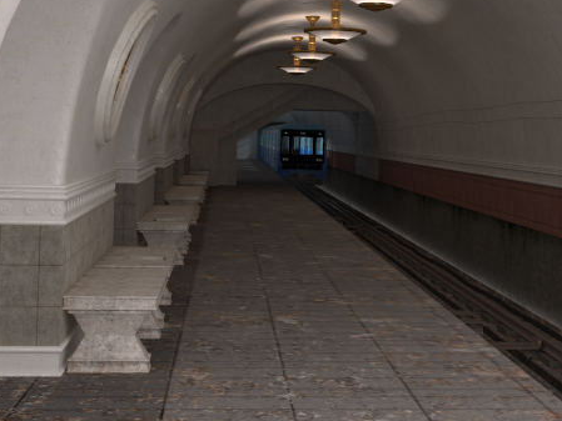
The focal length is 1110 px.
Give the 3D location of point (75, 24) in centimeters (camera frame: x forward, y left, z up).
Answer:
(701, 129, 118)

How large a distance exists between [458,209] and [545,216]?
6.35m

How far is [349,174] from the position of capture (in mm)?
41492

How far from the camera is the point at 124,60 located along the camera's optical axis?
8.38 metres

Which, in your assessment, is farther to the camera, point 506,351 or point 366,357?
point 506,351

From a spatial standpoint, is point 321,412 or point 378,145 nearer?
point 321,412

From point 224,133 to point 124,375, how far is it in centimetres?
2624

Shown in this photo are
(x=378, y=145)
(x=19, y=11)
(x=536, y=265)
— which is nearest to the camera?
(x=19, y=11)

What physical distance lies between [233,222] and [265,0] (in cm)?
427

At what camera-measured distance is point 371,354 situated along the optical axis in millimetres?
8251

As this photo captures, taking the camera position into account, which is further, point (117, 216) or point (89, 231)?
point (117, 216)

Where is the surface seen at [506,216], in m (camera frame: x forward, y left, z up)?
(17.88, -3.65, -0.11)

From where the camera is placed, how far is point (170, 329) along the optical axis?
916 centimetres

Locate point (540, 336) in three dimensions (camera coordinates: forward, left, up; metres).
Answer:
(13.68, -3.19, -1.55)

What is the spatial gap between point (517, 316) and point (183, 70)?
6796mm

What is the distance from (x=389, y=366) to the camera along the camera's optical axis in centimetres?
781

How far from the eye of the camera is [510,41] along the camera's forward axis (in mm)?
15218

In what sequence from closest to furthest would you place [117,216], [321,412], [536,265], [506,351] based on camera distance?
1. [321,412]
2. [117,216]
3. [506,351]
4. [536,265]

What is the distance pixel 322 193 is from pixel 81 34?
140ft

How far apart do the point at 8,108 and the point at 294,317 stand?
140 inches

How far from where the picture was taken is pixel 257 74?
31.7 m

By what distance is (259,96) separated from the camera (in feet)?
107

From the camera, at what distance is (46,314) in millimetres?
7362
